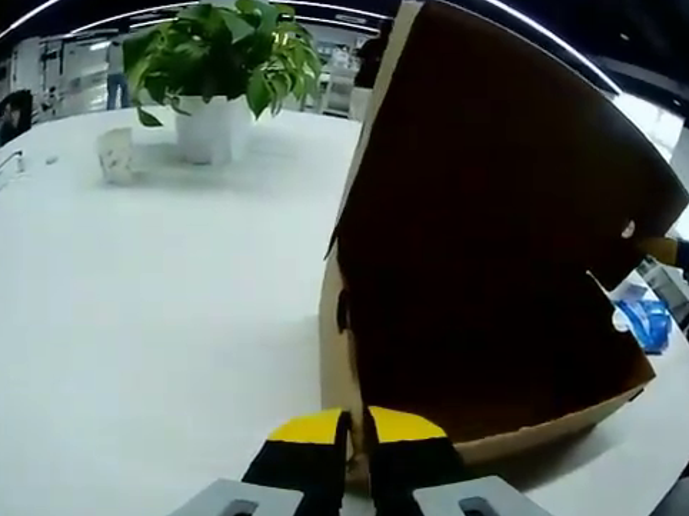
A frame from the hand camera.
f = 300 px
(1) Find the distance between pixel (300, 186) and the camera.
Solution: 47.1 cm
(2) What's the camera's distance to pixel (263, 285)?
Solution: 28.2 cm
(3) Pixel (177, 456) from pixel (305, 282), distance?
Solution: 19.8 cm
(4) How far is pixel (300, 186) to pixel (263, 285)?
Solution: 23.4 cm
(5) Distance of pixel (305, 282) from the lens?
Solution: 29.7 cm
